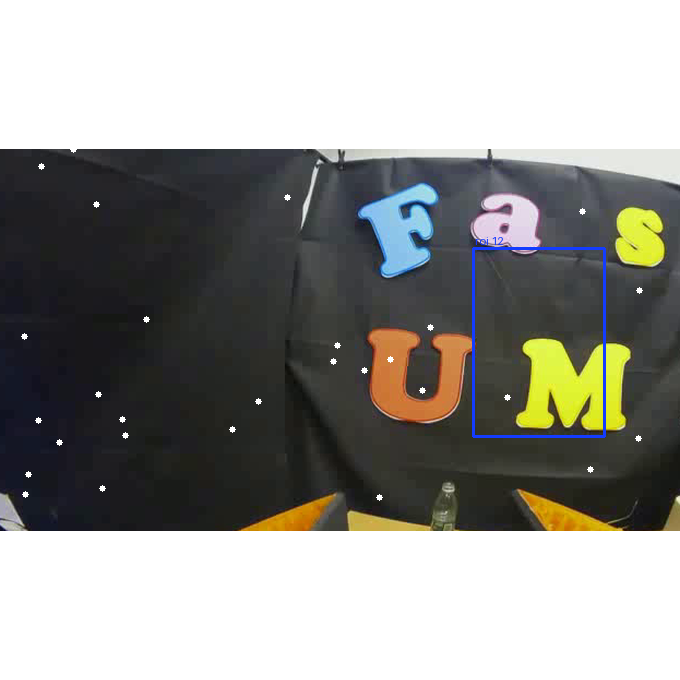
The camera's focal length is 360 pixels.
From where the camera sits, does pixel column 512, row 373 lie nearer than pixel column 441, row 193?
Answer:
Yes
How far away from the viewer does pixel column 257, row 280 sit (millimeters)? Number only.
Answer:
1000
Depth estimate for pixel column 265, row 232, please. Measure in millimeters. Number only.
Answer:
1015
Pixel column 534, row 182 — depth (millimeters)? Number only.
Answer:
882
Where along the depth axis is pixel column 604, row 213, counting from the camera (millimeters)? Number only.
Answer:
780
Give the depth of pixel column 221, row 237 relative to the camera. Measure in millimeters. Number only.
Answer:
901
